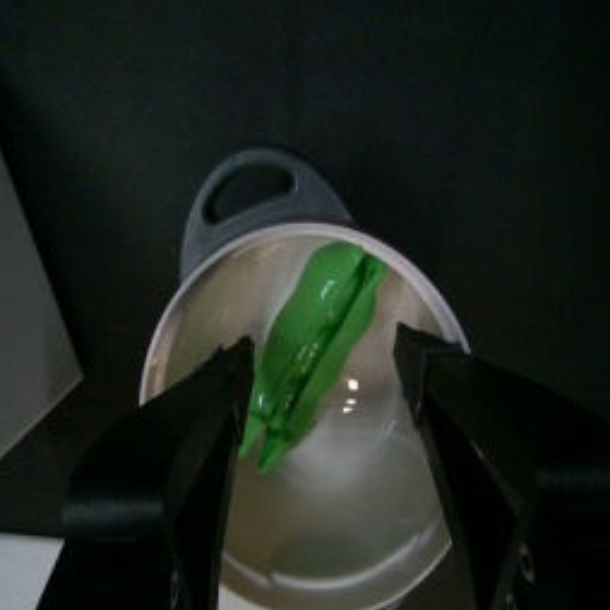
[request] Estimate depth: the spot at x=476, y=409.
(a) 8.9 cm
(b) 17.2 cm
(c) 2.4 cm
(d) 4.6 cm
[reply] (a) 8.9 cm
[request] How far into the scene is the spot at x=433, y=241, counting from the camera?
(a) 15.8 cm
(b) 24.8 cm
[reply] (a) 15.8 cm
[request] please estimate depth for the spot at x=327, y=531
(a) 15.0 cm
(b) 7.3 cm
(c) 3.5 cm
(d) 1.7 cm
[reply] (a) 15.0 cm
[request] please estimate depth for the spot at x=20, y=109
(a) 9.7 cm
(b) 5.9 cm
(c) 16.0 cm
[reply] (c) 16.0 cm
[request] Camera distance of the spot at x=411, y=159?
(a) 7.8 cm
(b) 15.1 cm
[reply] (b) 15.1 cm
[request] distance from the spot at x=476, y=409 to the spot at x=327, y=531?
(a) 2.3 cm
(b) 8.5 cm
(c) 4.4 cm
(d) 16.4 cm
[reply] (b) 8.5 cm
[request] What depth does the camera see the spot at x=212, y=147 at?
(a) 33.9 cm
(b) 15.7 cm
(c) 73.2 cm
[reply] (b) 15.7 cm
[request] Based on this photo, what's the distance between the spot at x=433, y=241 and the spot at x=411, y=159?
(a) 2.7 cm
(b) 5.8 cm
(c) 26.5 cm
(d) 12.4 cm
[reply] (a) 2.7 cm
